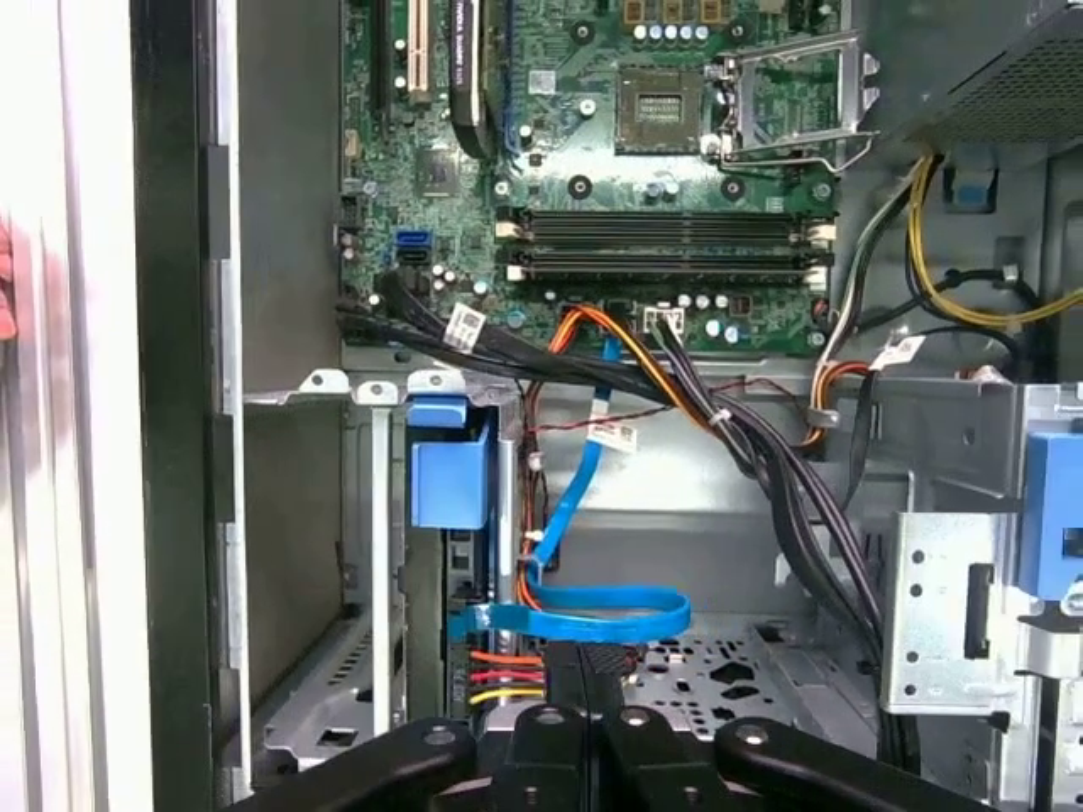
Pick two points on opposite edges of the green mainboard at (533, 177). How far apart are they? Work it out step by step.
True size ≈ 24.1 cm
Endpoints: (344, 177), (830, 177)
Size in the image = 830 − 344 = 486 px
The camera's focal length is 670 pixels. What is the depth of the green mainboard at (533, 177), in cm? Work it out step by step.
Depth = focal length × true size / size in the image = 670 × 24.1 / 486 = 33.2 cm
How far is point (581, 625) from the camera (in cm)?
19.6
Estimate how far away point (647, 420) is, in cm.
35.8
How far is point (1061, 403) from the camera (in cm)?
18.8
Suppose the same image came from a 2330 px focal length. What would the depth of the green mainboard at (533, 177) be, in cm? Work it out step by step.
Depth = focal length × true size / size in the image = 2330 × 24.1 / 486 = 115.5 cm
